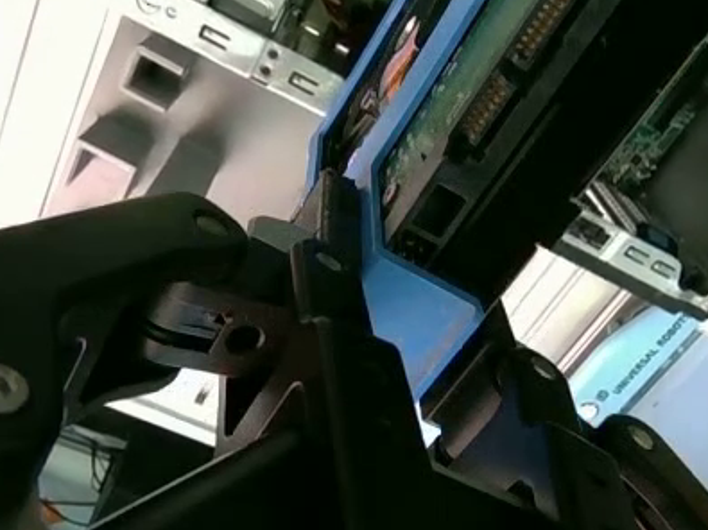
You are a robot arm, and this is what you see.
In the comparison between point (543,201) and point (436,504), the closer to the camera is point (436,504).
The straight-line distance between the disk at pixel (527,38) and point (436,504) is 8.3 cm.
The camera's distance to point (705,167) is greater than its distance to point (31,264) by 31.6 cm.
